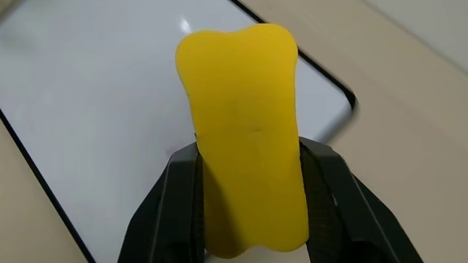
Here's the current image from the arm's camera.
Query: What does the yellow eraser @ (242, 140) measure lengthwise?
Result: about 5.9 cm
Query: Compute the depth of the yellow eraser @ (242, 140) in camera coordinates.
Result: about 8.6 cm
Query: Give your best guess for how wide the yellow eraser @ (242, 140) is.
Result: about 2.7 cm
